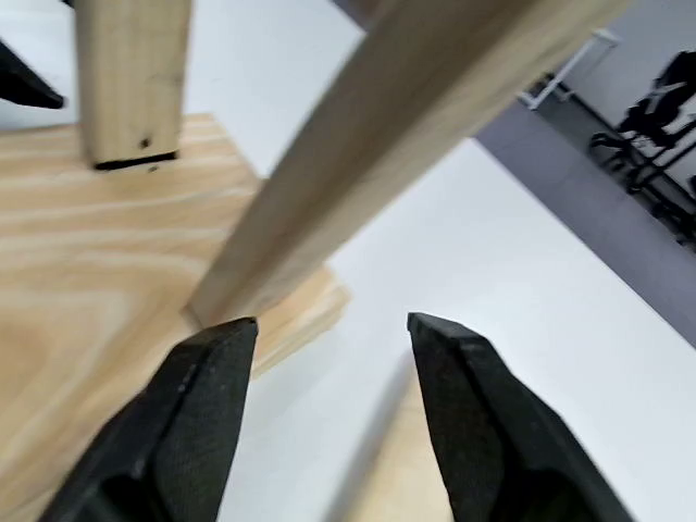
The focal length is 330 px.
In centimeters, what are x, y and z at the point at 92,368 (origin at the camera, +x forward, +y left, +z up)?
(11.3, 8.5, -2.7)

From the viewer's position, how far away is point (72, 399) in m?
0.106

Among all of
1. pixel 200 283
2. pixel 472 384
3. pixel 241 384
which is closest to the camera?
pixel 472 384

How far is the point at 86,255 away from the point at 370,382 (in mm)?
131

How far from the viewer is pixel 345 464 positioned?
13.3cm

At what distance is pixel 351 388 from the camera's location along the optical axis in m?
0.150

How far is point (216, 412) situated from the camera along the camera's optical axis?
0.072m

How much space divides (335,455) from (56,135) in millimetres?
195

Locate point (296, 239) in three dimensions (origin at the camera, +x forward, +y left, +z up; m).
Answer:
(0.087, 0.012, 0.013)

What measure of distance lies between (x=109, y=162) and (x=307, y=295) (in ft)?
0.365

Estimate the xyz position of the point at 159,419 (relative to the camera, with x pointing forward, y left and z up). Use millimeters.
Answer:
(56, 31, -22)

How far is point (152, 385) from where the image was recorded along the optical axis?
0.062 meters

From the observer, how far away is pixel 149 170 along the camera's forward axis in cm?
16.4

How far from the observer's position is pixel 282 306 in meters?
0.144

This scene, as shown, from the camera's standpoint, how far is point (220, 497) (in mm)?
74

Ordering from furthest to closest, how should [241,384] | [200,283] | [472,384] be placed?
[200,283] > [241,384] > [472,384]

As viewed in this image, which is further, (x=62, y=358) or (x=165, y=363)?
(x=62, y=358)

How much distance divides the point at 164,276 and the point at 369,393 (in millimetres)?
102

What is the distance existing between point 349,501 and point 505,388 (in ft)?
0.308

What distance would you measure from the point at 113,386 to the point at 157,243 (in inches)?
2.45

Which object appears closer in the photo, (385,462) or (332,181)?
(332,181)

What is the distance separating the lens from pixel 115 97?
0.134 m
